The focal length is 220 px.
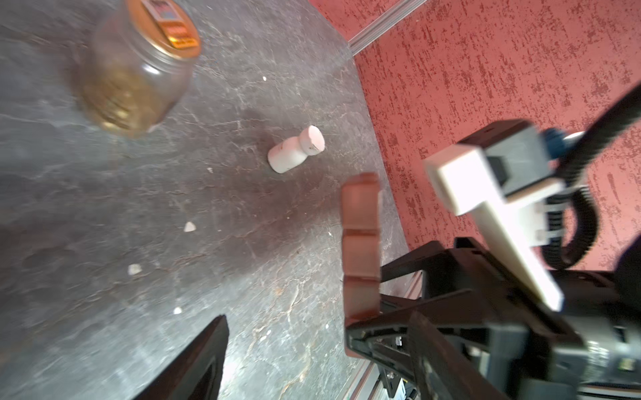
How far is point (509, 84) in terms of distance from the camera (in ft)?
1.87

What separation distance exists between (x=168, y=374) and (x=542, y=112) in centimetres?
78.8

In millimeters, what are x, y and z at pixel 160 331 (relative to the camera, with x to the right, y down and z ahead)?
(-116, 91, 166)

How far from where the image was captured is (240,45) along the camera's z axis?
31.7cm

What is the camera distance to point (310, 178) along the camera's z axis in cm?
37.0

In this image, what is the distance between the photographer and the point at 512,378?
0.11 meters

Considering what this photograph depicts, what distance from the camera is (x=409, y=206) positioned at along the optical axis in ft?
2.39

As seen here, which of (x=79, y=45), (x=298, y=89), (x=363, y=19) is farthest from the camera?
(x=363, y=19)

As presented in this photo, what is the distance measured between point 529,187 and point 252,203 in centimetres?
23.6

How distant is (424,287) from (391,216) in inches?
18.36

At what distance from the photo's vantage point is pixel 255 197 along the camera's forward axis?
0.880 ft

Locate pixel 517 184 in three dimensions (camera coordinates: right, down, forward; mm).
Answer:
(98, -7, 111)

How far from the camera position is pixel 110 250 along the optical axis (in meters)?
0.16

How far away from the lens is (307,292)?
295mm

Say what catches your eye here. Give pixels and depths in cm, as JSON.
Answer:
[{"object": "orange lid", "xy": [166, 24], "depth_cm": 12.7}, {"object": "jar", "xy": [135, 79], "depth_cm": 13.6}, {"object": "bottle", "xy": [291, 156], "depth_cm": 28.1}]

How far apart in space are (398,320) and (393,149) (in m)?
0.68

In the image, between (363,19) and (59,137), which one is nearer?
(59,137)

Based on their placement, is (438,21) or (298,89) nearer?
(298,89)
